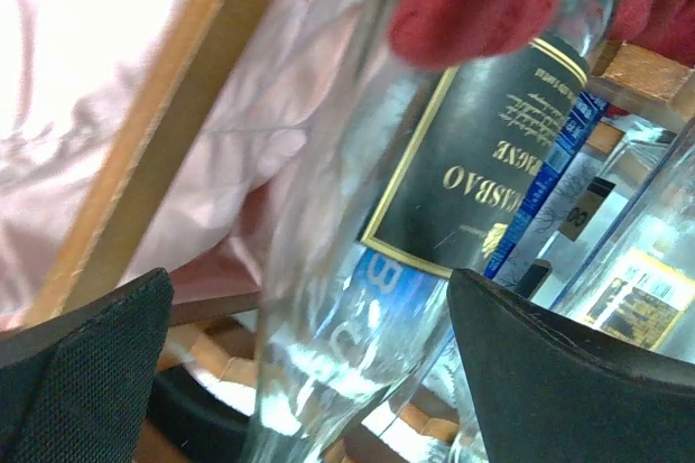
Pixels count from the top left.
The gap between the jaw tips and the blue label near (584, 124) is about 8 inches.
